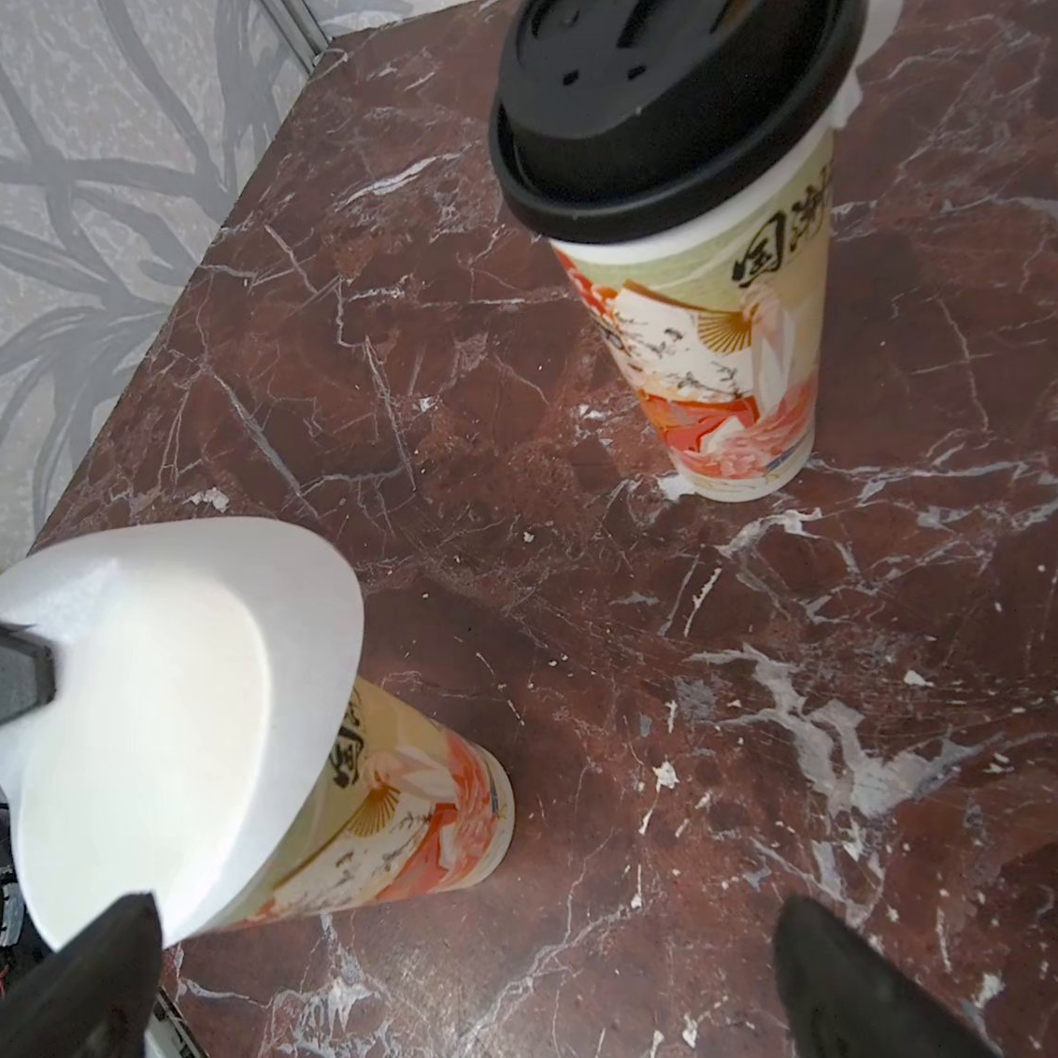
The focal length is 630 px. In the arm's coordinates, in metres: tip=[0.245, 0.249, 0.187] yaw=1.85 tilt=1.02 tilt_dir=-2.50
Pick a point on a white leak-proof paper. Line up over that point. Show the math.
White leak-proof paper: pixel (166, 717)
Going straight down, the gripper lands at: (700, 911)
Gap right in the picture ≈ -0.083 m
Gap up in the picture ≈ 0.038 m
Picture right, in the arm's axes = (cos(yaw), sin(yaw)) = (cos(1.85), sin(1.85)) = (-0.276, 0.961)
Picture up, in the arm's axes = (-sin(yaw), cos(yaw)) = (-0.961, -0.276)
Move = gap right × picture right + gap up × picture up = -0.083 × (-0.276, 0.961) + 0.038 × (-0.961, -0.276) = (-0.014, -0.090) m
New position = tip + move = (0.245, 0.249) + (-0.014, -0.090) = (0.231, 0.159) m
Distance to move = √((-0.014)² + (-0.090)²) = 0.091 m
Already lined up (within 0.02 m)? 0.091 ≥ 0.02, so no
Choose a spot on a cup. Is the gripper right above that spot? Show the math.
Cup: pixel (421, 804)
Going straight down, the gripper lands at: (700, 911)
Gap right in the picture ≈ -0.064 m
Gap up in the picture ≈ 0.029 m
Picture right, in the arm's axes = (cos(yaw), sin(yaw)) = (cos(1.85), sin(1.85)) = (-0.276, 0.961)
Picture up, in the arm's axes = (-sin(yaw), cos(yaw)) = (-0.961, -0.276)
Move = gap right × picture right + gap up × picture up = -0.064 × (-0.276, 0.961) + 0.029 × (-0.961, -0.276) = (-0.010, -0.070) m
New position = tip + move = (0.245, 0.249) + (-0.010, -0.070) = (0.235, 0.179) m
Distance to move = √((-0.010)² + (-0.070)²) = 0.071 m
Lined up (within 0.02 m)? 0.071 ≥ 0.02, so no
